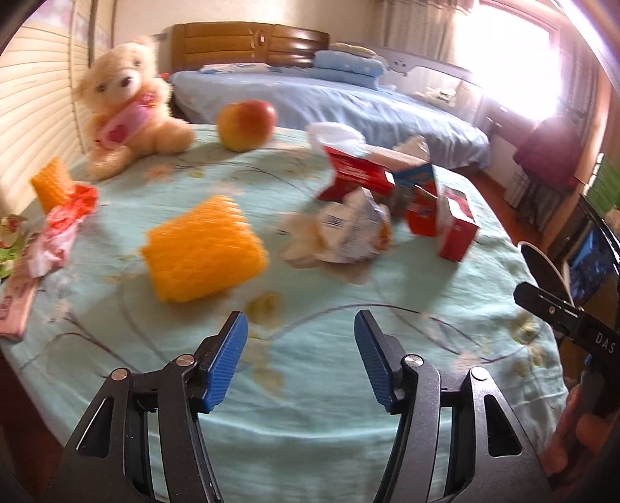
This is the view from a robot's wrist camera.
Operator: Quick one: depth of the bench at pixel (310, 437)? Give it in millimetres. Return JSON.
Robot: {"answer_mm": 102}
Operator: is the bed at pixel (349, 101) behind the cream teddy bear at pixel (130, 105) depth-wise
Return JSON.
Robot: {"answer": true}
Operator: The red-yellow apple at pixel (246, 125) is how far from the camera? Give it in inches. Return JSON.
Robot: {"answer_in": 11.6}
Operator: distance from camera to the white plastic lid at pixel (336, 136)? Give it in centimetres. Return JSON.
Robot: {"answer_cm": 31.3}
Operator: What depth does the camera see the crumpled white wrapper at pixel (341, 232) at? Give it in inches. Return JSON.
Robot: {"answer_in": 7.0}
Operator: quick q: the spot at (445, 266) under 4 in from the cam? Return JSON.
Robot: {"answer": false}
